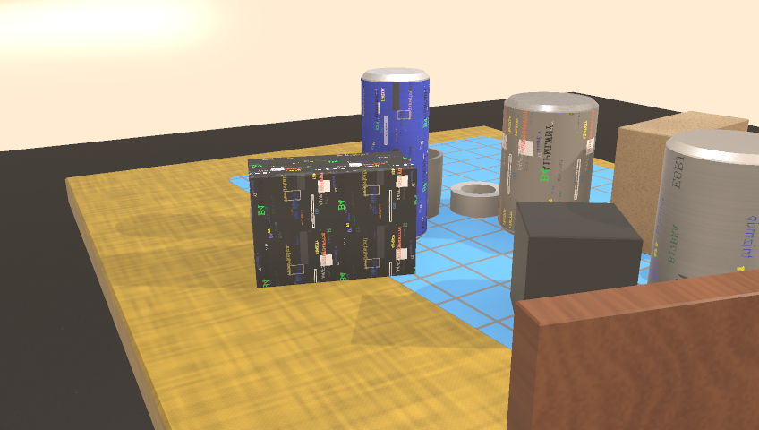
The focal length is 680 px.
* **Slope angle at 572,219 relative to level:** 0°
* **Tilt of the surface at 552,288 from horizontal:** 90°
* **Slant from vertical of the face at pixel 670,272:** 0°
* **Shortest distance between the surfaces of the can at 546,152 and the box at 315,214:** 3.7 inches
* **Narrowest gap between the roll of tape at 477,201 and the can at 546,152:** 0.3 inches
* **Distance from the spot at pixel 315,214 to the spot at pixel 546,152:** 7.5 inches
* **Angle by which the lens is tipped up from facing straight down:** 71°
